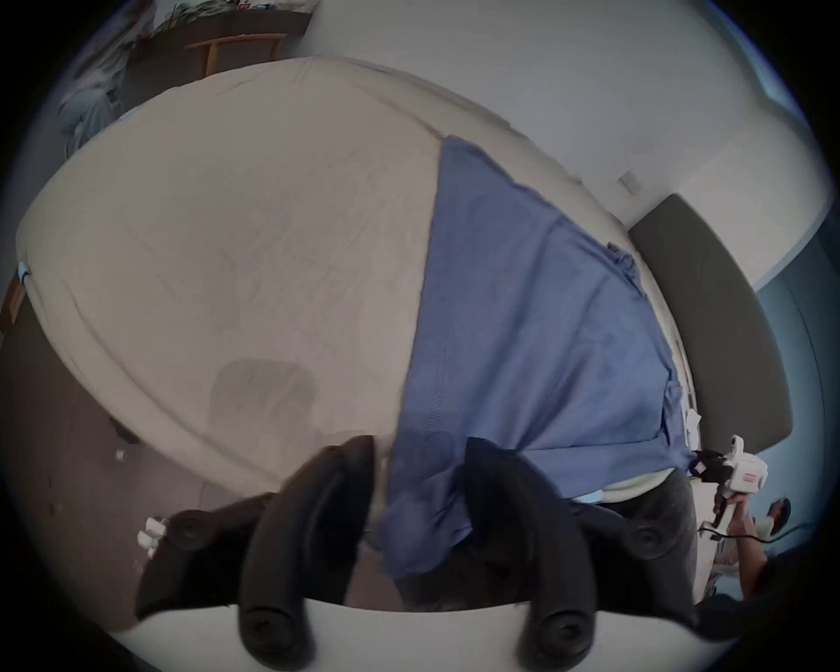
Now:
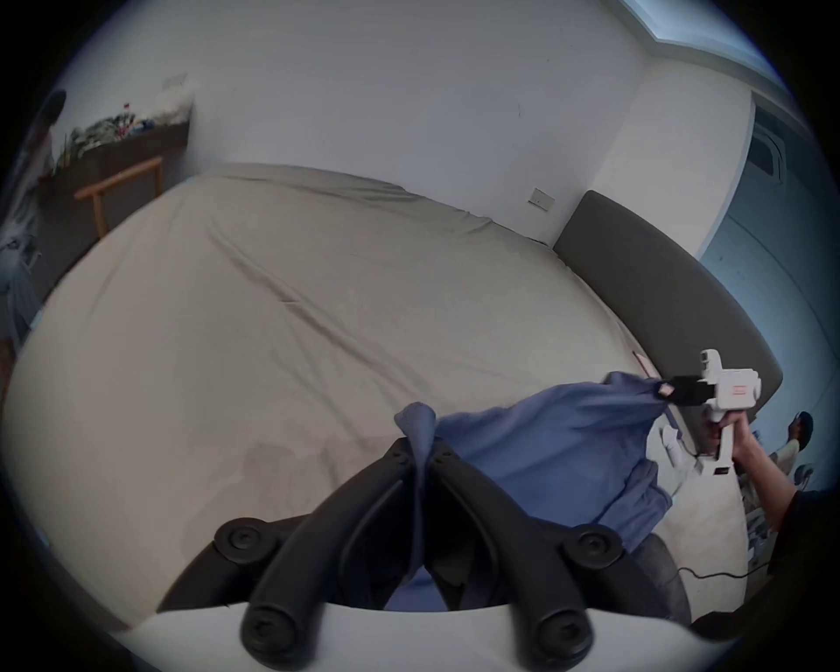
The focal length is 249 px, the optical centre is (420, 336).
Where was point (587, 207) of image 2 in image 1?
[669, 207]
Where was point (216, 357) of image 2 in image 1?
[382, 132]
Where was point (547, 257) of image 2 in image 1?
[623, 234]
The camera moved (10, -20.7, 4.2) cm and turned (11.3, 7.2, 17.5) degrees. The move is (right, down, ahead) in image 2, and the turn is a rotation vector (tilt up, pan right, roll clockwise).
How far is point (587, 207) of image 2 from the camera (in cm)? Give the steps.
Match in image 1: (669, 207)
Lens distortion: too large to triangulate
Depth ≈ 115.2 cm
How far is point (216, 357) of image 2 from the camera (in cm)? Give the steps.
Match in image 1: (382, 132)
Lens distortion: too large to triangulate
Depth ≈ 24.0 cm
